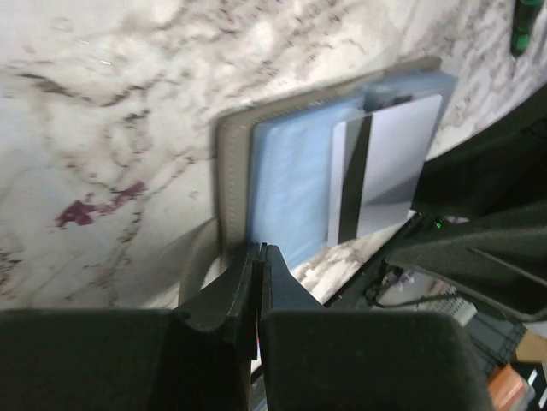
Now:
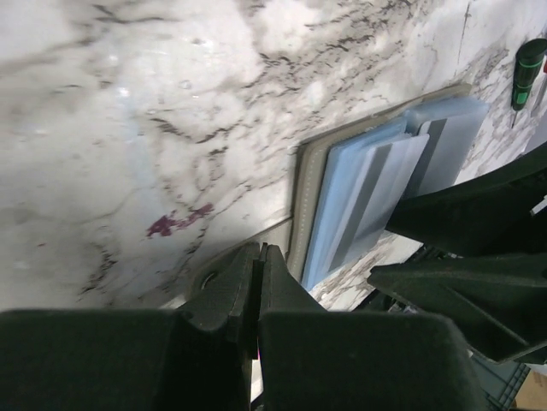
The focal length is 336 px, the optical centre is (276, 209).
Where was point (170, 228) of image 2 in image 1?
[89, 214]
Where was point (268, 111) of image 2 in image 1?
[200, 62]
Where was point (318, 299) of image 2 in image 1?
[302, 276]
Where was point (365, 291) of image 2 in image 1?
[356, 263]
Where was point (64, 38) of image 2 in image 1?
out of view
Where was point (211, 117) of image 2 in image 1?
[116, 71]
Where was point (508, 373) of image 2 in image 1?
[508, 328]
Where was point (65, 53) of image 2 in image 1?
out of view
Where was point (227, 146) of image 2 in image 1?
[149, 110]
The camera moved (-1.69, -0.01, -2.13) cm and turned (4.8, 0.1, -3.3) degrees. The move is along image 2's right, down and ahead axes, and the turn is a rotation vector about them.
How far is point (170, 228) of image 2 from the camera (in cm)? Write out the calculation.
Same point in image 1: (89, 214)
Lens distortion: small
With the camera's turn undone = (89, 214) rotated by (-4.8, -0.1, 3.3) degrees = (87, 231)
Disparity in x = 87 - 170 = -83 px
Pixels from centre = 87 - 276 = -189 px
Depth = (focal length * move right - pixels from centre * move ahead) / disparity = (336 * (-1.69) - (-189) * (-2.13)) / (-83) = (-567.84 - 402.57) / (-83) = -970.41 / (-83) = 11.7 cm
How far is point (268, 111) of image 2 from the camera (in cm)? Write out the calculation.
Same point in image 1: (200, 62)
Lens distortion: small
With the camera's turn undone = (200, 62) rotated by (-4.8, -0.1, 3.3) degrees = (209, 90)
Disparity in x = 209 - 268 = -59 px
Pixels from centre = 209 - 276 = -67 px
Depth = (focal length * move right - pixels from centre * move ahead) / disparity = (336 * (-1.69) - (-67) * (-2.13)) / (-59) = (-567.84 - 142.71) / (-59) = -710.55 / (-59) = 12.0 cm
